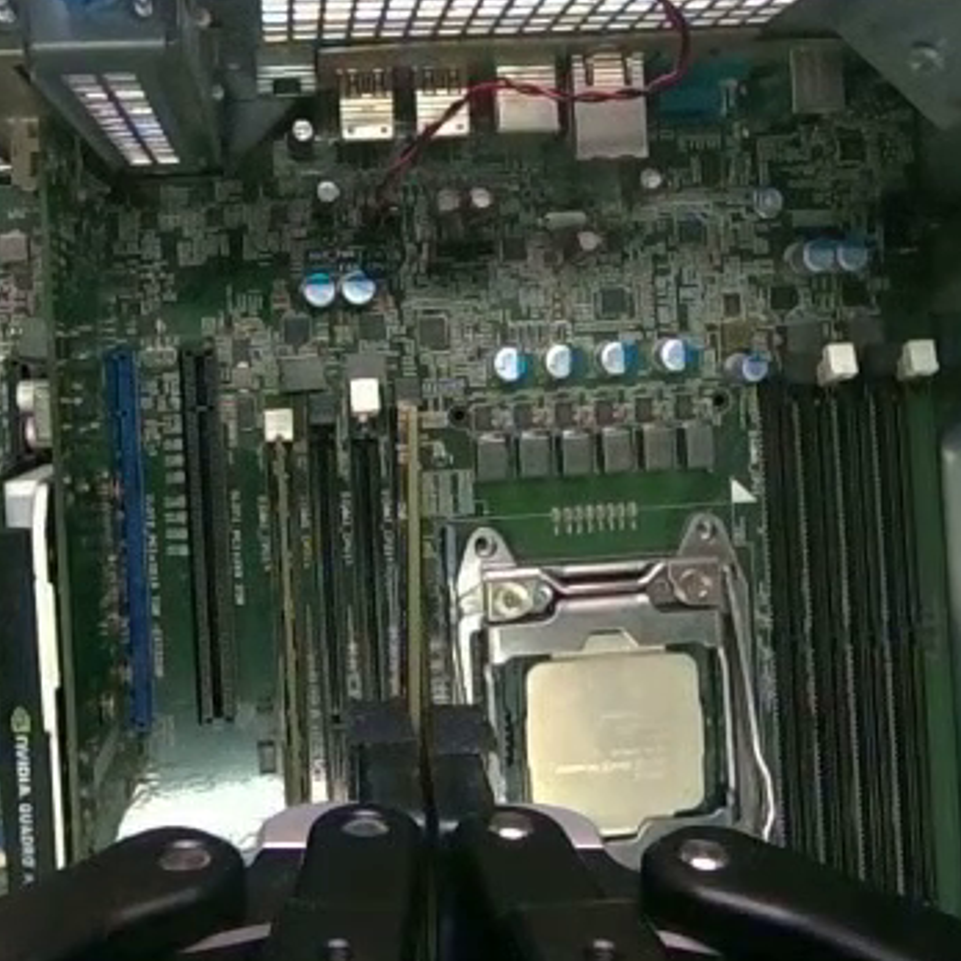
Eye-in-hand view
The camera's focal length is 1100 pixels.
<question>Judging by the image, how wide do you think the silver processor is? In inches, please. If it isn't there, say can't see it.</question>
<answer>1.7</answer>
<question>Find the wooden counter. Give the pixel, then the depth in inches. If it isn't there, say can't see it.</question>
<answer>can't see it</answer>
